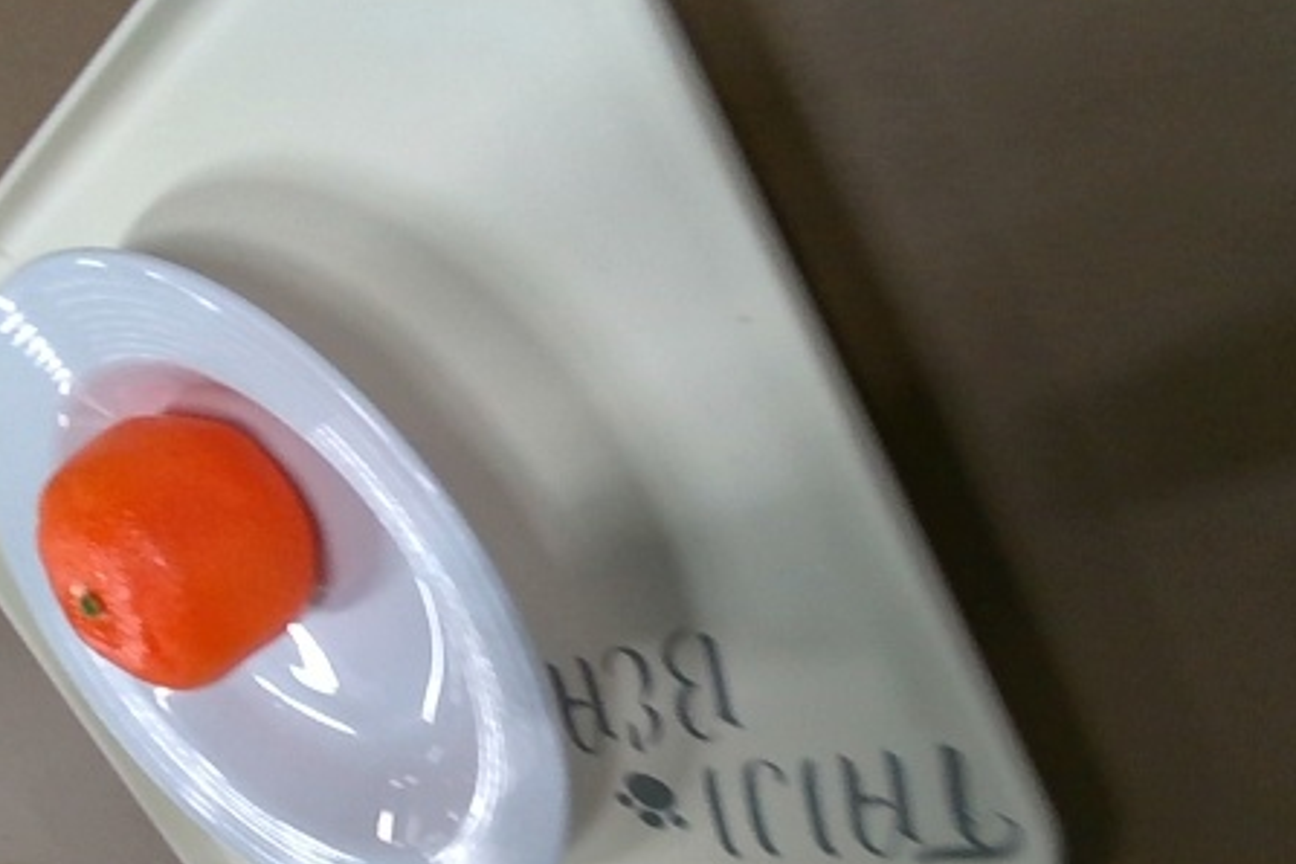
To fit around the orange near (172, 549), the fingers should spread 70 millimeters.
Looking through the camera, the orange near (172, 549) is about 278 millimeters away.
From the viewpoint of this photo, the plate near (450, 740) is 328 millimeters away.
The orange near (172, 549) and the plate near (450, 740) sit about 99 millimeters from each other.
